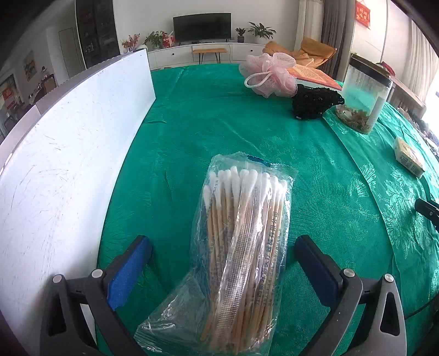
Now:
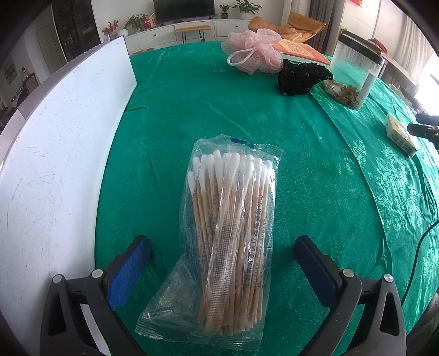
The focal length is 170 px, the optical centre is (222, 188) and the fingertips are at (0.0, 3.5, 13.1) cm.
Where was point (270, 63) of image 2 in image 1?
[285, 87]
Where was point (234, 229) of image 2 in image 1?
[249, 243]
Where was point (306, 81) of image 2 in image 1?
[319, 105]
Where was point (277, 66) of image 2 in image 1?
[292, 90]
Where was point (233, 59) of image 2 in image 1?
[250, 81]
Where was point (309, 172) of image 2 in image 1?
[321, 194]
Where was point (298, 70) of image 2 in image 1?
[312, 95]
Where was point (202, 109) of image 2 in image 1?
[219, 128]
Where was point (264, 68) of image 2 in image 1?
[279, 92]
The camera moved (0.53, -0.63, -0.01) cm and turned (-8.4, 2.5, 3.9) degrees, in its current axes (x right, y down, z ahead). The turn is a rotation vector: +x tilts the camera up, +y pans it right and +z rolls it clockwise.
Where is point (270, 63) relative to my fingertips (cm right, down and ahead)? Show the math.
In image 1: (285, 87)
Lens distortion: too large to triangulate
Depth by eye ≈ 19.2 cm
Right of the camera ≈ 7.1 cm
Down from the camera ≈ -18.4 cm
From the fingertips = (right, down, depth) - fingertips = (7.1, -18.4, 19.2) - (0.0, 3.5, 13.1) = (7.1, -21.9, 6.1) cm
Between the fingers? no
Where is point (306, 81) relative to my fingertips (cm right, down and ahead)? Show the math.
In image 1: (319, 105)
Lens distortion: too large to triangulate
Depth by eye ≈ 17.2 cm
Right of the camera ≈ 11.3 cm
Down from the camera ≈ -14.3 cm
From the fingertips = (right, down, depth) - fingertips = (11.3, -14.3, 17.2) - (0.0, 3.5, 13.1) = (11.3, -17.8, 4.1) cm
Between the fingers? no
